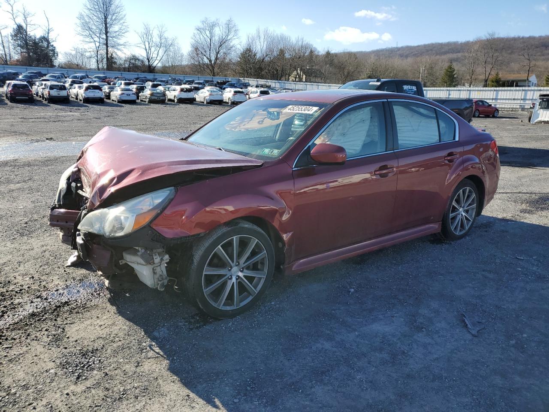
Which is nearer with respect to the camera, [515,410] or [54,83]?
[515,410]

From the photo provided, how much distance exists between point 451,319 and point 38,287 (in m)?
3.57

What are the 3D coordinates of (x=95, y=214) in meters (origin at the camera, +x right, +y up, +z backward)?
(-1.25, -0.06, -3.00)

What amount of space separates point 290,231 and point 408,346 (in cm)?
125

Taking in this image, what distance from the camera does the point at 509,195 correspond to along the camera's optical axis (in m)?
7.61

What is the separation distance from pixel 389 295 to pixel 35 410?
283 centimetres

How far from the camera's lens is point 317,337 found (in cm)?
321

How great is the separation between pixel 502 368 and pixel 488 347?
0.25 m

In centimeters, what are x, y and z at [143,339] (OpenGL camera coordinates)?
(-95, -97, -311)

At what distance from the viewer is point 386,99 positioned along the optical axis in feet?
14.3

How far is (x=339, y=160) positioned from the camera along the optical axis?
11.5 feet

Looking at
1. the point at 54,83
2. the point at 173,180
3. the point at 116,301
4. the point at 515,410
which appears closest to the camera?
the point at 515,410

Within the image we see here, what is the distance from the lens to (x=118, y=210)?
296 centimetres

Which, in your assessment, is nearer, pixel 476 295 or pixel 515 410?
pixel 515 410

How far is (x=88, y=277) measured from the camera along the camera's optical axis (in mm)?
4043

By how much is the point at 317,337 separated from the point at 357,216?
1.27 metres

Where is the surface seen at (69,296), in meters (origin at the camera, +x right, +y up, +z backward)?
(-1.76, -0.78, -3.68)

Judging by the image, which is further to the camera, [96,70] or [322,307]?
[96,70]

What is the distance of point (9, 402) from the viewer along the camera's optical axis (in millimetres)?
2455

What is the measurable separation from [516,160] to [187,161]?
11.2 metres

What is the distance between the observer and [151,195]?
3.01 metres

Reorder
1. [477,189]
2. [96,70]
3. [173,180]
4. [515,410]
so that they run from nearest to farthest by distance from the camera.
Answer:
1. [515,410]
2. [173,180]
3. [477,189]
4. [96,70]

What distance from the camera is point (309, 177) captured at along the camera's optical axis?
11.9 ft
